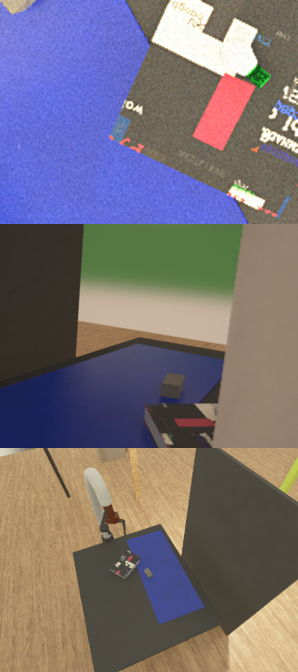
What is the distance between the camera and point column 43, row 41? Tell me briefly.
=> 0.457 meters from the camera.
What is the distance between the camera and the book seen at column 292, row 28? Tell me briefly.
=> 0.399 meters from the camera.
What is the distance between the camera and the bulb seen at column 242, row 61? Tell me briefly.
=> 0.392 meters from the camera.
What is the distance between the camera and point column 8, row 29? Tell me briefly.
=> 0.459 meters from the camera.
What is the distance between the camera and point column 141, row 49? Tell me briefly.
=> 0.445 meters from the camera.
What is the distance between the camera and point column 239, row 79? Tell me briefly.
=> 0.415 meters from the camera.
